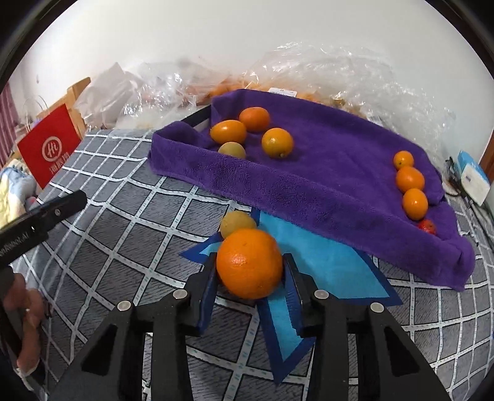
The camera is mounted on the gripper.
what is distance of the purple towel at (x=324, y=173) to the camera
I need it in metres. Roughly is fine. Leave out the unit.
0.18
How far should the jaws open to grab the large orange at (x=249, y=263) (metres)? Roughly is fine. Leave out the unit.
0.04
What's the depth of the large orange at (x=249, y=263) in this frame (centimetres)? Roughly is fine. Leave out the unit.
9
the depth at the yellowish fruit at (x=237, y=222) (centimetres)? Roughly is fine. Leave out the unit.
13
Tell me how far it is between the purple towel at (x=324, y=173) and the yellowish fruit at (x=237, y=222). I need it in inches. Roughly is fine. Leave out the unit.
4
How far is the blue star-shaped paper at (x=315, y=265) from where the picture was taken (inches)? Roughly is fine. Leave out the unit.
5
